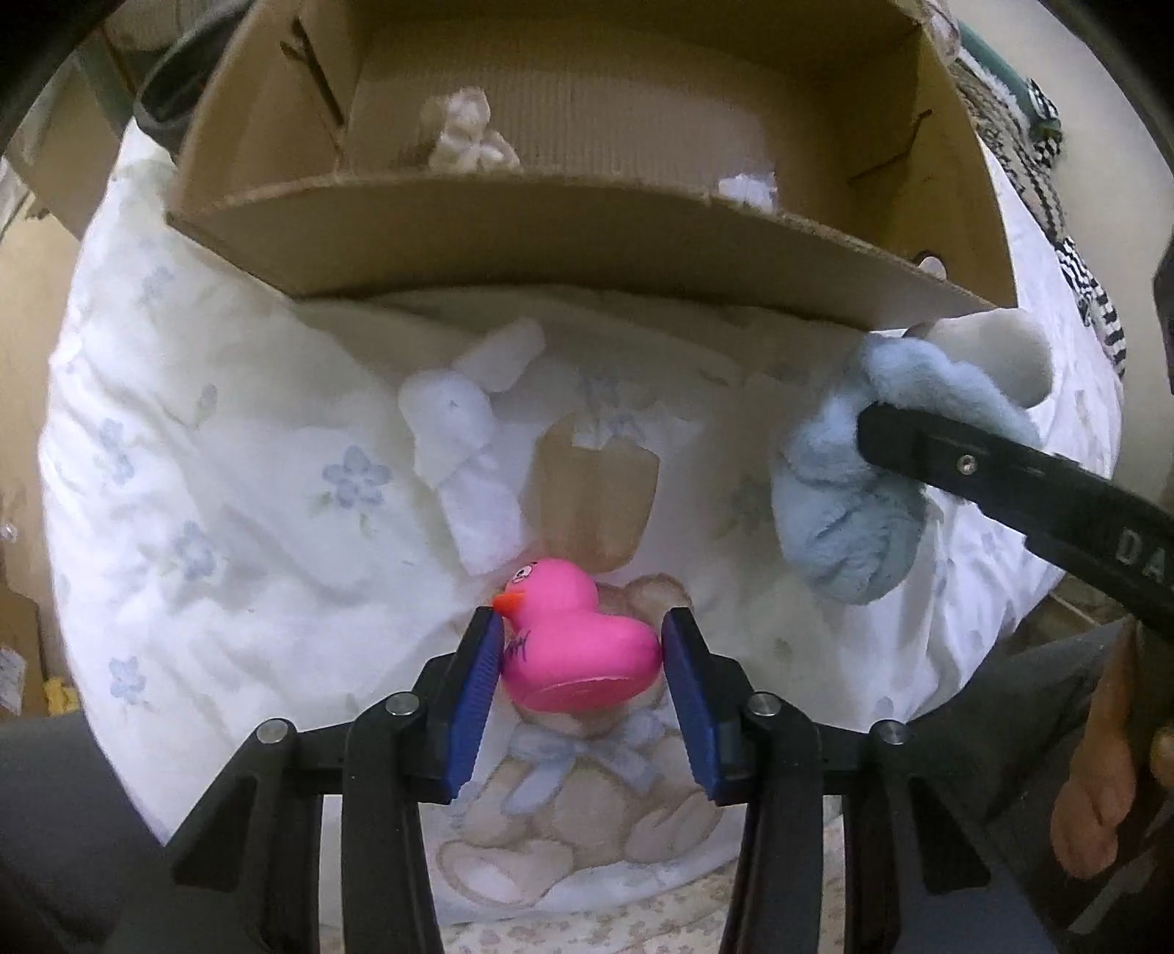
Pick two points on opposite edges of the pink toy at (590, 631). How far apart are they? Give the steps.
Actual span ≈ 3.5 cm
Edges: (507, 642), (645, 624)
Span in the image = sqrt((645 - 507)^2 + (642 - 624)^2) = 139 px
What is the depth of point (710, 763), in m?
0.065
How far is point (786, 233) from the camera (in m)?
0.088
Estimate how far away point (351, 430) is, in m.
0.137
